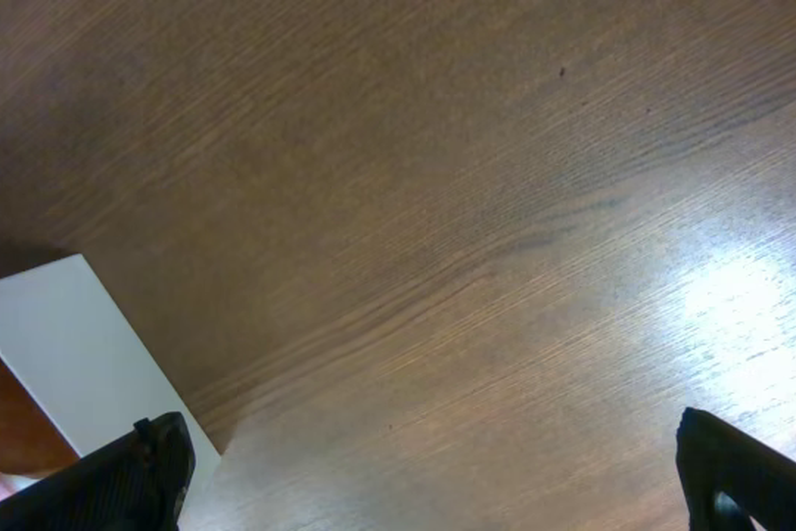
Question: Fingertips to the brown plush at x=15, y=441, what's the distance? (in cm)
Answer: ~34.4 centimetres

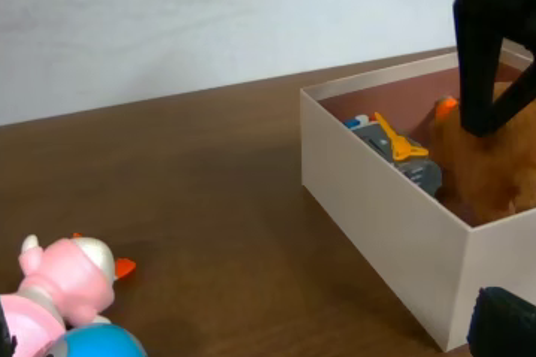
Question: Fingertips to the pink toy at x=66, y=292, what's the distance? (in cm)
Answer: ~23.7 centimetres

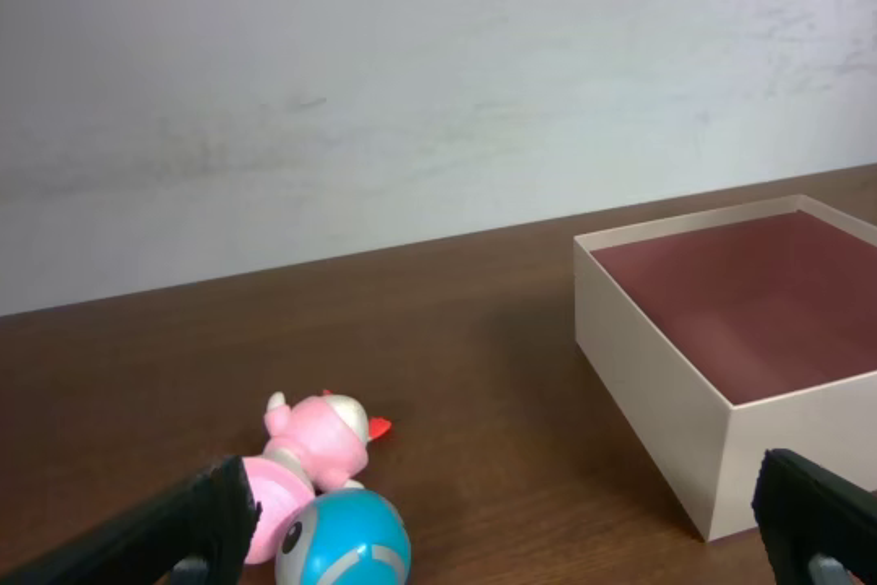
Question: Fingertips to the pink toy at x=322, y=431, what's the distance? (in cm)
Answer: ~23.9 centimetres

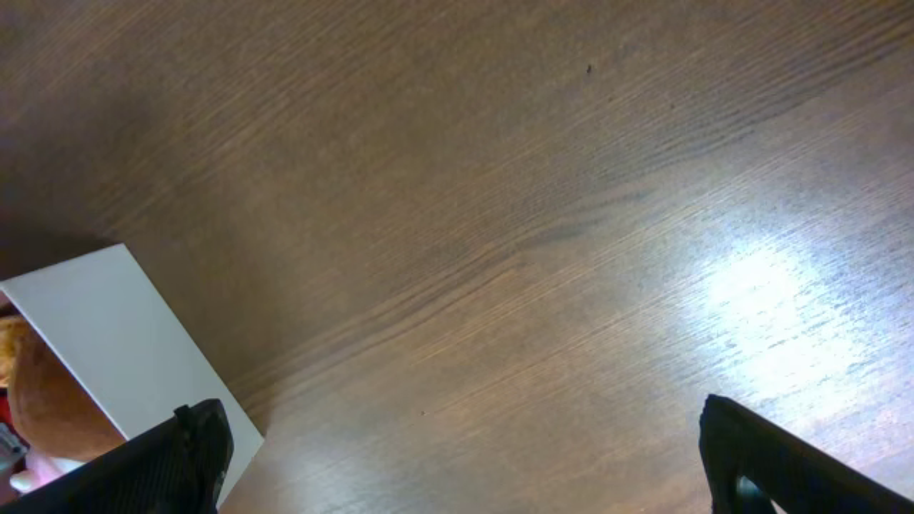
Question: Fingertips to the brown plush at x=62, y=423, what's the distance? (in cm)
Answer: ~34.0 centimetres

